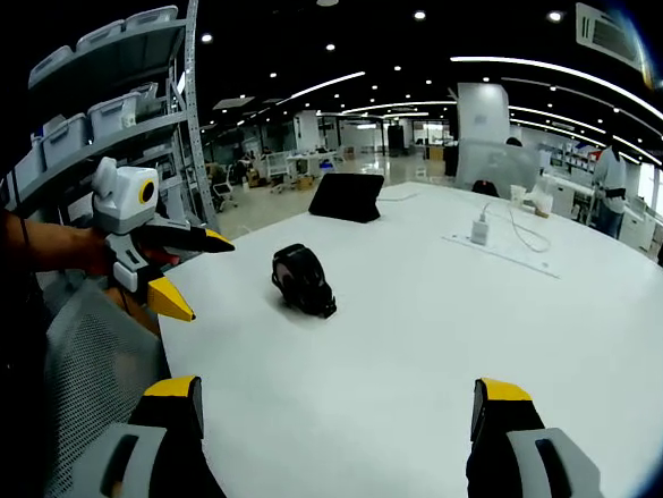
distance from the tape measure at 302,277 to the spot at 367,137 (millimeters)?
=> It's about 5997 mm.
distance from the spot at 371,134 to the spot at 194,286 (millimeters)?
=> It's about 5980 mm.
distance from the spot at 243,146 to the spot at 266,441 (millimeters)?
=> It's about 6524 mm.
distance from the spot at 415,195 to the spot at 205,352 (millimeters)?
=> It's about 878 mm.
